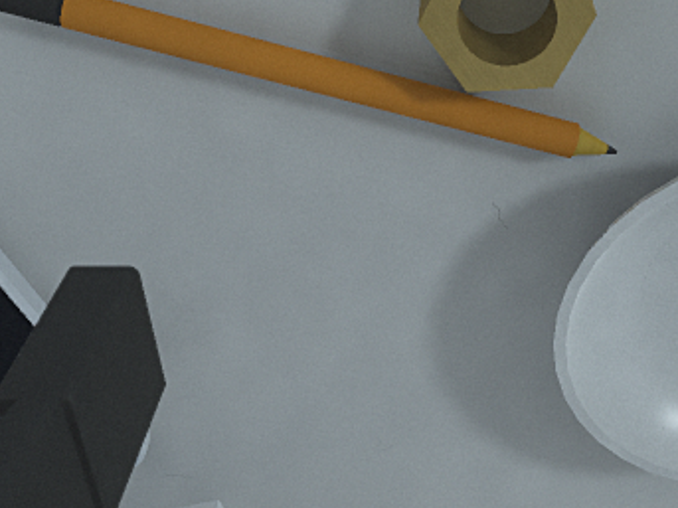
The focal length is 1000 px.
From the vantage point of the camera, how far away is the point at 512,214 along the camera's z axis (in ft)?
0.82

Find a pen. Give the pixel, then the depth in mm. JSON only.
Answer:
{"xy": [291, 66], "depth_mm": 223}

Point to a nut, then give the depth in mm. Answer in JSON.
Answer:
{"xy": [518, 50], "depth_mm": 213}

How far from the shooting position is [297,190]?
0.25 meters

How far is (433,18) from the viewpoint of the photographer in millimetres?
204

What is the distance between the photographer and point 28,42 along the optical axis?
23.6 centimetres
